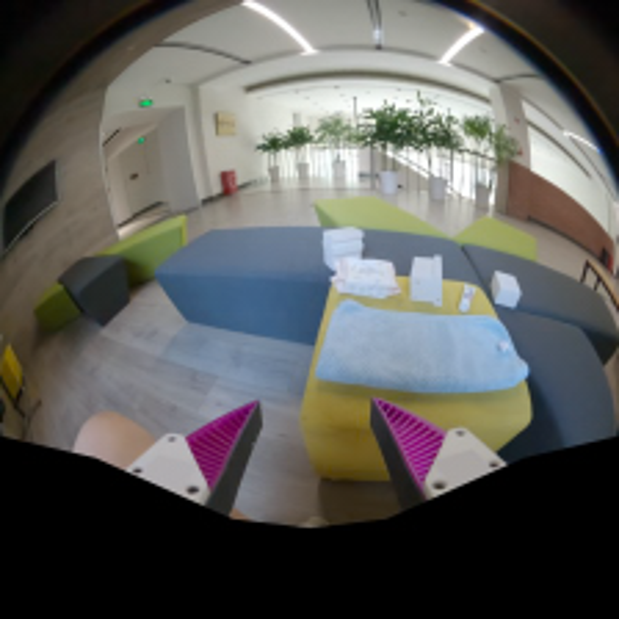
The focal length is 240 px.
### How far does the spot at (432, 371) lie from the point of view of this shot in centimeters? Answer in JSON.
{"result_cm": 33}

### What depth would a depth sensor at the camera report for the spot at (402, 272) in centimeters? Answer in JSON.
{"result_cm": 71}

### For this image, determine the depth of the spot at (454, 216). [centimeters] Answer in JSON.
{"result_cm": 269}

### Could you work out the distance between the spot at (205, 205) and the spot at (451, 421) in centimeters? Answer in JSON.
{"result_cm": 529}

